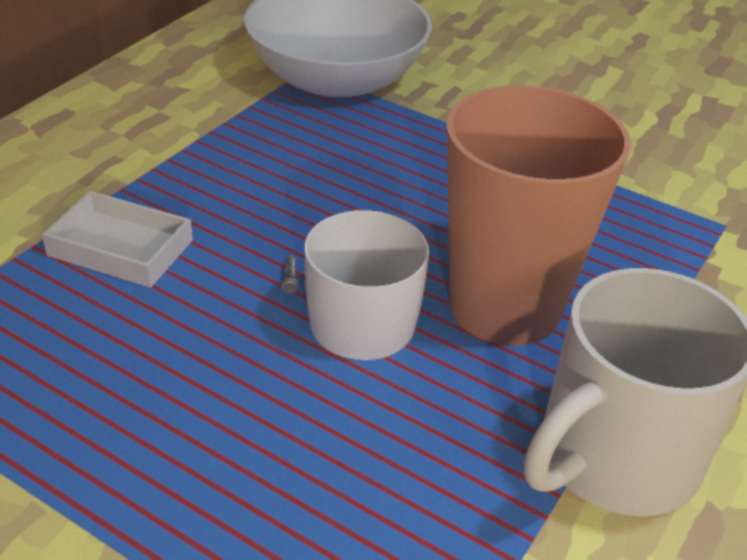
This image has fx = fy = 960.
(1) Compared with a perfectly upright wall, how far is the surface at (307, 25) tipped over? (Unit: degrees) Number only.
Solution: 40
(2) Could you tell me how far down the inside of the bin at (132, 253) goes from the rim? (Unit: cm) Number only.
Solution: 1.3
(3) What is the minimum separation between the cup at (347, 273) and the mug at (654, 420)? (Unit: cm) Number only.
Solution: 8.0
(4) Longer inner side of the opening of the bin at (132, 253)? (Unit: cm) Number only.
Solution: 6.3
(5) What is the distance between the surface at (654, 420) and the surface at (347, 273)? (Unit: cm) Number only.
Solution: 20.0
